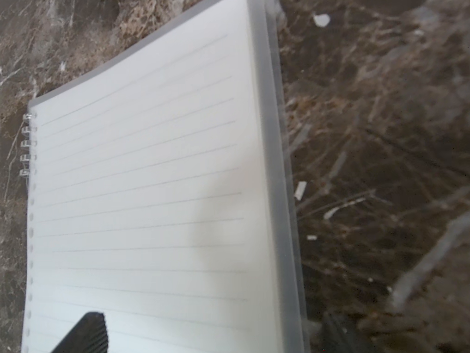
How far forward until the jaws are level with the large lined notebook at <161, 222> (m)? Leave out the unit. 0.053
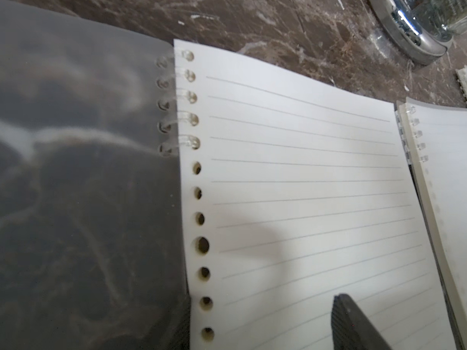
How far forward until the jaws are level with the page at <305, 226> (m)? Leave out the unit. 0.044
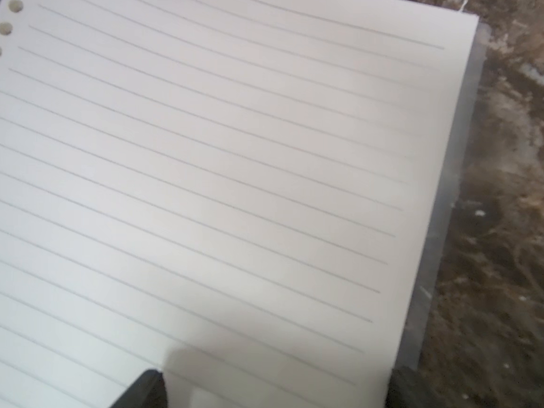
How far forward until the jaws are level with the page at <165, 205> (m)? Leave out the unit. 0.034
